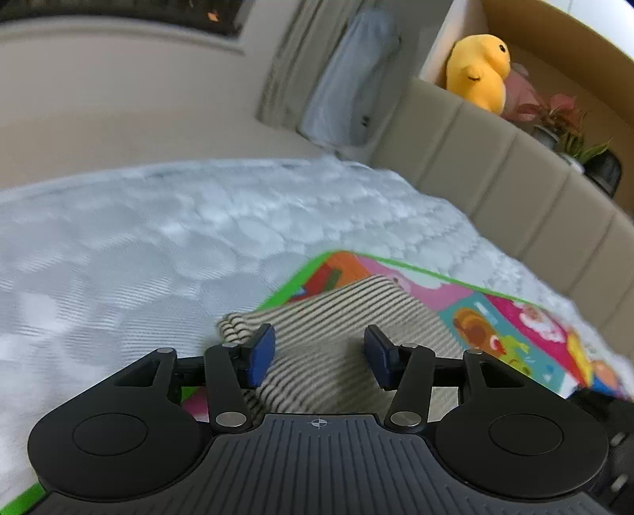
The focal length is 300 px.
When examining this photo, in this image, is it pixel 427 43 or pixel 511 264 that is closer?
pixel 511 264

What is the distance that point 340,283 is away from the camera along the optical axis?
0.282 metres

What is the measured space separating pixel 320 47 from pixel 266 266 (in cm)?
143.8

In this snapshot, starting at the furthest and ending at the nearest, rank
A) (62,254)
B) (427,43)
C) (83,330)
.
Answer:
(427,43)
(62,254)
(83,330)

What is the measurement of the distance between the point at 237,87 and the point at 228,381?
145.8 centimetres

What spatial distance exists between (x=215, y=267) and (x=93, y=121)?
3.081ft

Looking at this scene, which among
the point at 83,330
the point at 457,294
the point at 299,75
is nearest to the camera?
the point at 83,330

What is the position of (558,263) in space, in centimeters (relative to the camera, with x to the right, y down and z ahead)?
(66.4, 0.6, 62.2)

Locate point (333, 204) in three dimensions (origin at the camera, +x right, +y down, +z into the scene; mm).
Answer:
(24, -89, 460)

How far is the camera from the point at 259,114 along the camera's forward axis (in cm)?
137.2

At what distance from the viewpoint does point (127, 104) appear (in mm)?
860

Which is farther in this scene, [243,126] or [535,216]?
[243,126]

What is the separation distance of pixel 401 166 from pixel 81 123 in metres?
1.059

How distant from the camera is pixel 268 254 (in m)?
0.289

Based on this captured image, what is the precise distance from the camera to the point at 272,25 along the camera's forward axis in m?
1.064

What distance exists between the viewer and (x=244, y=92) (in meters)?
1.248

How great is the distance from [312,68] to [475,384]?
1.581 metres

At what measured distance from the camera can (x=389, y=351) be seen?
0.107m

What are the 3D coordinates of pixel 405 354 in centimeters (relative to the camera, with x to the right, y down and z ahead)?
(3.2, 3.4, 10.3)

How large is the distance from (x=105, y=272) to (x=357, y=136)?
1484mm

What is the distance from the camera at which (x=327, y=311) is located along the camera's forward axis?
6.09 inches

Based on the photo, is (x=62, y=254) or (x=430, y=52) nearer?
(x=62, y=254)

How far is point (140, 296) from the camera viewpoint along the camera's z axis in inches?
7.31
